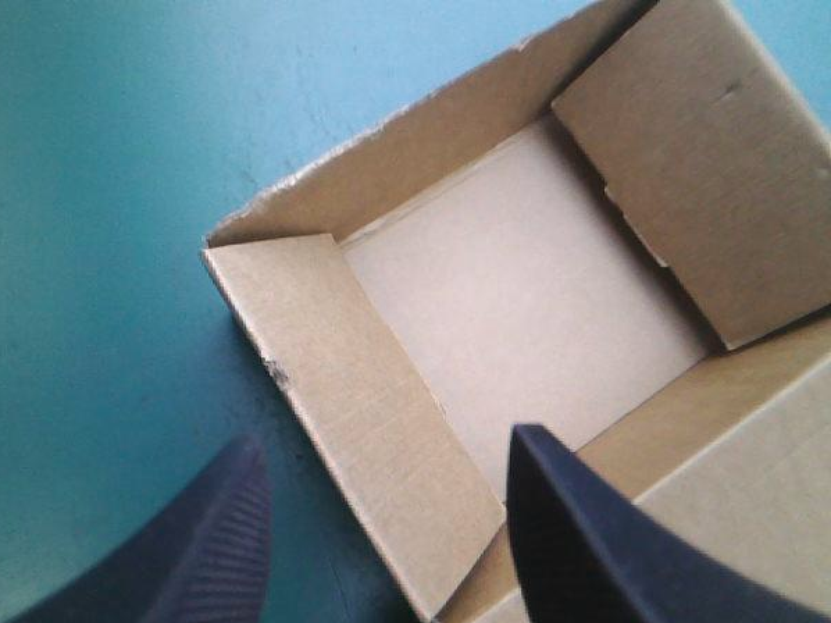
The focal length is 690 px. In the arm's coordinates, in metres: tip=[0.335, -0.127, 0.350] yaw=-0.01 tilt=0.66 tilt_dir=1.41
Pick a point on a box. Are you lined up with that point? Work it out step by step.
Box: pixel (443, 285)
Going straight down, the gripper lands at: (331, 495)
Offset right in the image: about 0.069 m
Offset up in the image: about 0.122 m
Image right, in the arm's axes = (cos(yaw), sin(yaw)) = (cos(-0.01), sin(-0.01)) = (1.000, -0.010)
Image up, in the arm's axes = (-sin(yaw), cos(yaw)) = (0.010, 1.000)
Move = offset right * image right + offset up * image up = 0.069 * (1.000, -0.010) + 0.122 * (0.010, 1.000) = (0.070, 0.121) m
Target = tip + move = (0.335, -0.127) + (0.070, 0.121) = (0.405, -0.006) m
Length of the move = sqrt(0.070^2 + 0.121^2) = 0.140 m
Lined up (within 0.02 m)? 0.140 >= 0.02, so no
